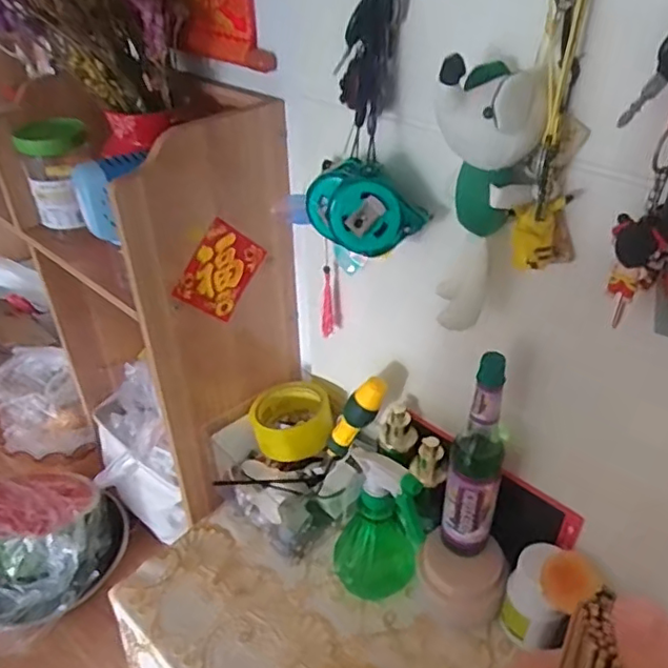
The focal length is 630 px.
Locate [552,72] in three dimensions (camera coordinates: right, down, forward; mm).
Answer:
(140, -168, 404)

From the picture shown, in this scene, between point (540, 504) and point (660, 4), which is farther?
point (540, 504)

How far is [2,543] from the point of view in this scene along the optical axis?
0.81m

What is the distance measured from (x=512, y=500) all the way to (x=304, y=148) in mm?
434

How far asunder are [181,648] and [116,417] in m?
0.41

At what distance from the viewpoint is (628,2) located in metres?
0.40

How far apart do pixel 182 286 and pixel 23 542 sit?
415 mm

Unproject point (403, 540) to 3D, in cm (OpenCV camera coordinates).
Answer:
(7.4, 22.0, 67.1)

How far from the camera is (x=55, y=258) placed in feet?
2.77

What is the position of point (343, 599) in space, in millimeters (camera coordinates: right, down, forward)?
(10, 291, 693)

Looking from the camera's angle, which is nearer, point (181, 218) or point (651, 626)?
point (651, 626)

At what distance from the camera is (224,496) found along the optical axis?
2.725ft

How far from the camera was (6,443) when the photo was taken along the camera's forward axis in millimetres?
1073

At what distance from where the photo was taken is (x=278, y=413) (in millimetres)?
818

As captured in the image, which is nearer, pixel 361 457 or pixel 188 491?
pixel 361 457

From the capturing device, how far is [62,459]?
3.462 ft

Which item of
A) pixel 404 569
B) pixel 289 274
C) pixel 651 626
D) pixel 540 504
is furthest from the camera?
pixel 289 274

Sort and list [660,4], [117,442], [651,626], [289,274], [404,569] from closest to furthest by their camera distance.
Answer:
[651,626] → [660,4] → [404,569] → [289,274] → [117,442]

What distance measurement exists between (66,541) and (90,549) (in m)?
0.09

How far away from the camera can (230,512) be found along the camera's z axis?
80.9 cm

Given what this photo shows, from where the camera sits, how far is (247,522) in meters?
0.78

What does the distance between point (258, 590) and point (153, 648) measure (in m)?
0.12

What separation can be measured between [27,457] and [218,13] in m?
0.75
